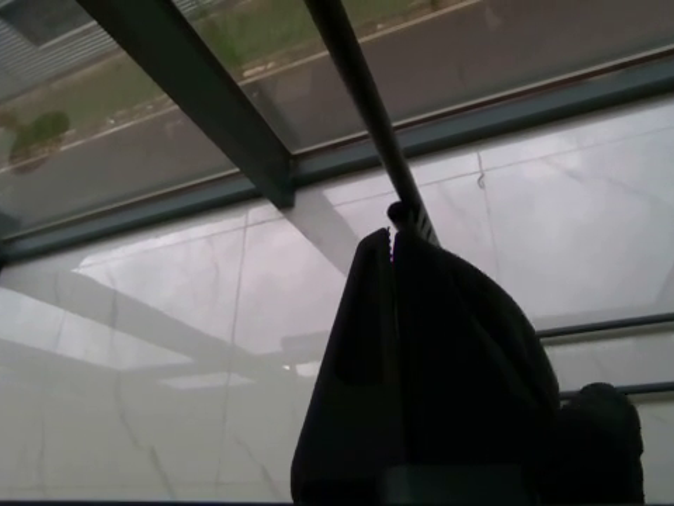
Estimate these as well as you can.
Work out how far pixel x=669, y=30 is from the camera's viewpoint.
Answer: 1.0 metres
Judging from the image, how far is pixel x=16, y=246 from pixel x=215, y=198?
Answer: 0.9 metres
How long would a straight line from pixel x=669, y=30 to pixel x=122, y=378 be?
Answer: 1.7 metres
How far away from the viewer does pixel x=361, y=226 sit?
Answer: 1.2 metres
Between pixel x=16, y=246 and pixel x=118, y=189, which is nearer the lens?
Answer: Pixel x=118, y=189
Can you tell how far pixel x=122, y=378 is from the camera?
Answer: 1.4 metres
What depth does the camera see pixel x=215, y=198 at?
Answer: 1.4 metres
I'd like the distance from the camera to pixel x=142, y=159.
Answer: 1.4 metres
